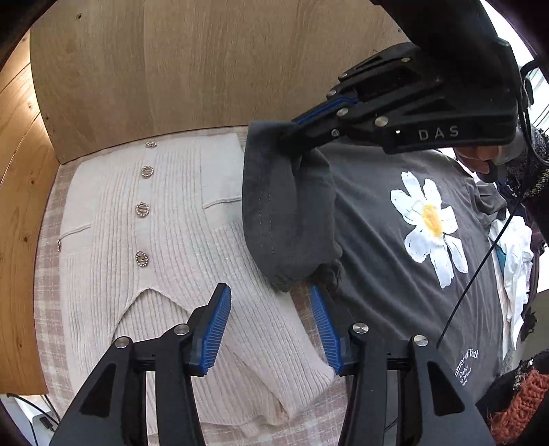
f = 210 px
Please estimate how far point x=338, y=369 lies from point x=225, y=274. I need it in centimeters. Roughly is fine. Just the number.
11

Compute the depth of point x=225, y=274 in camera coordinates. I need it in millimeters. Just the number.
150

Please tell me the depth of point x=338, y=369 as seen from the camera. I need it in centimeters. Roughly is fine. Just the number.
6

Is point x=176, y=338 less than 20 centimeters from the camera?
Yes.

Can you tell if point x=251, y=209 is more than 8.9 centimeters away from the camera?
Yes.

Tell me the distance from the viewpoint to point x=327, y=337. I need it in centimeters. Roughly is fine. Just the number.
8

